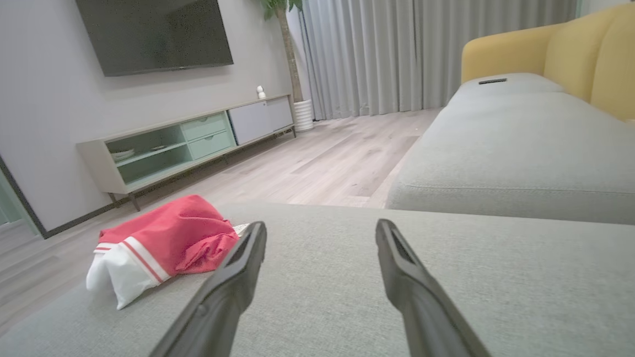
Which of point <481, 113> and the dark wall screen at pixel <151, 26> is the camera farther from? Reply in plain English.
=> The dark wall screen at pixel <151, 26>.
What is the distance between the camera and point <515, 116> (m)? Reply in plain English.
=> 0.84 meters from the camera.
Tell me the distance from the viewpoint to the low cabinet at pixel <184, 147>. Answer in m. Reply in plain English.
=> Looks like 2.14 meters.
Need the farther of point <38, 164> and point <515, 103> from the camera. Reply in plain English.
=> My answer is point <38, 164>.
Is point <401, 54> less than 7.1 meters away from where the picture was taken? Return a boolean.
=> true
